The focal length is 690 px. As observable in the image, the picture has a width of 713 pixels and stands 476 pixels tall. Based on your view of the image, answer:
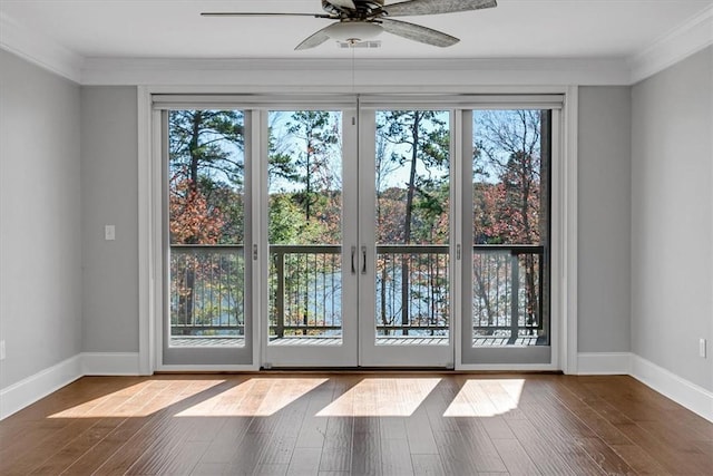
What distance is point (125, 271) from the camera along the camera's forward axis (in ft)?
17.8

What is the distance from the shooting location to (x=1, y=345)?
424 centimetres

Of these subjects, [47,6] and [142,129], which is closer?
[47,6]

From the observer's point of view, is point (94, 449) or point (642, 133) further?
point (642, 133)

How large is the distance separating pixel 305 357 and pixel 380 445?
1928mm

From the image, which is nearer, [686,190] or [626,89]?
[686,190]

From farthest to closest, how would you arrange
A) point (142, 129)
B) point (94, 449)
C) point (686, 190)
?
point (142, 129) > point (686, 190) > point (94, 449)

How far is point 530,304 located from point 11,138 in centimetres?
394

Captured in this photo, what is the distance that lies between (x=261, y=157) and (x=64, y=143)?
146cm

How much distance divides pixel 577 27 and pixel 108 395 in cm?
400

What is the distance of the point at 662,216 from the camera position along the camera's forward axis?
486 cm

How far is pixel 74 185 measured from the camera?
17.3 feet

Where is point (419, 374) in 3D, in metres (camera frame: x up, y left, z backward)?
(-1.07, -0.49, -5.42)

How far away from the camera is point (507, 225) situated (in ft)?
18.1

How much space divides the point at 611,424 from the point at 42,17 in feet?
13.8

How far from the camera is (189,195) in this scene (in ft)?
18.2

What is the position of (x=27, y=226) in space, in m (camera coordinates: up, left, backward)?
(0.07, 2.18, -4.55)

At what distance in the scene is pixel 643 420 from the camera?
164 inches

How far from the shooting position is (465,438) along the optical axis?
12.5 ft

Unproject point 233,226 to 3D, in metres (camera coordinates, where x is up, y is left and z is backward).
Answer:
(0.09, 0.99, -5.53)

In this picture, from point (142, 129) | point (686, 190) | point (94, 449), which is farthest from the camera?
point (142, 129)

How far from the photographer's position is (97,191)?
5.39m

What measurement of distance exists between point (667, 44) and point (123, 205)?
163 inches
